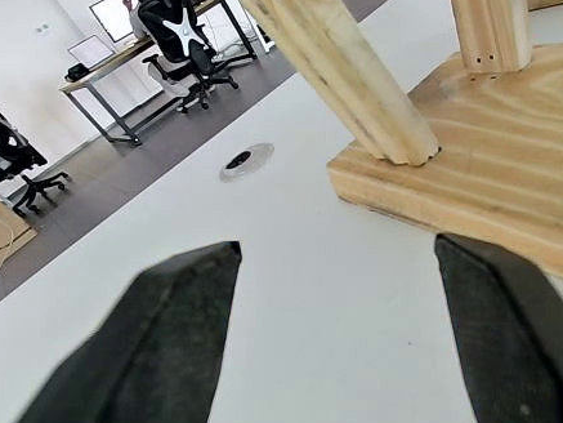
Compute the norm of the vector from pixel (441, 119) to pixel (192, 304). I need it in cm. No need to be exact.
Just about 20 cm.
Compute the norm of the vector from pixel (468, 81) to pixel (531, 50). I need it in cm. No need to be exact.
Just about 4 cm.
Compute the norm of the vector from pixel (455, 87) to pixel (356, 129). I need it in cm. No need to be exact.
Just about 9 cm.
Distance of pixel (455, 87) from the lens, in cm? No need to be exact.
25 cm from the camera.
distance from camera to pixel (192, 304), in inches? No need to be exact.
3 in.
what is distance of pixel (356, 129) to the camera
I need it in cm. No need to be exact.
21 cm, roughly.
